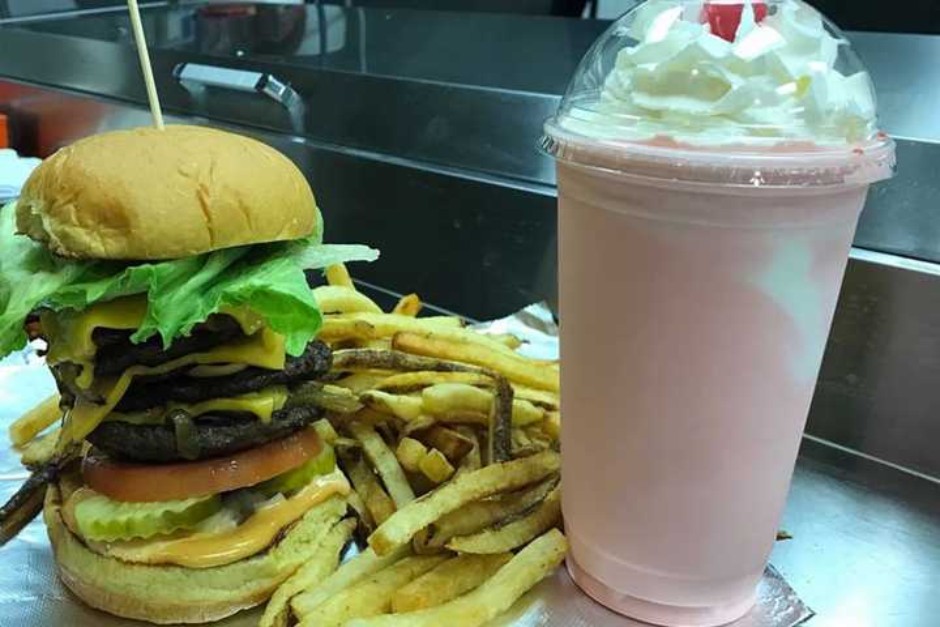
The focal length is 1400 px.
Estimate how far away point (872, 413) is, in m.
0.533
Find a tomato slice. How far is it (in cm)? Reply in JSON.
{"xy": [197, 470], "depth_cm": 43.9}
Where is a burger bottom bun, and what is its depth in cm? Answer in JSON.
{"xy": [179, 580], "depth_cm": 43.3}
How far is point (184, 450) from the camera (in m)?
0.432
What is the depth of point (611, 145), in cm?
38.9
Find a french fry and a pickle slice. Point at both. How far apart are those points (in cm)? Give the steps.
French fry: pixel (460, 497), depth ≈ 43.6 cm
Pickle slice: pixel (140, 516), depth ≈ 43.1 cm
Offset across the image ≈ 9.8 cm
Depth offset = 43.6 - 43.1 = 0.5 cm
Total distance = √(offset across the image² + depth offset²) = √(9.8² + 0.5²) = 9.8 cm
